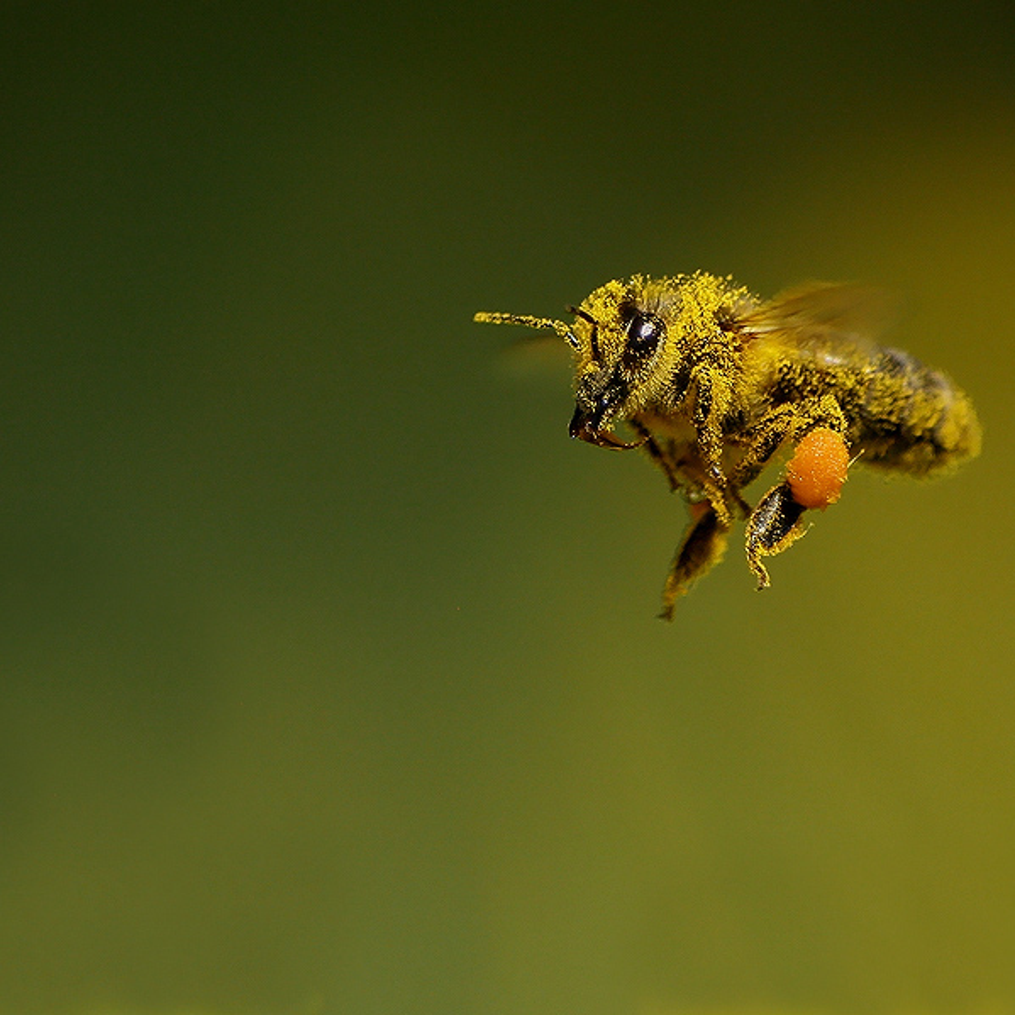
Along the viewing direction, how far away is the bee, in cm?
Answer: 5.5
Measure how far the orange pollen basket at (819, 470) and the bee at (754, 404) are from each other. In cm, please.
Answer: 0.4
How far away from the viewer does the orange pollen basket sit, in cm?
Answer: 5.2
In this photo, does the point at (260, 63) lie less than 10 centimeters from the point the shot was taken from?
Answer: Yes
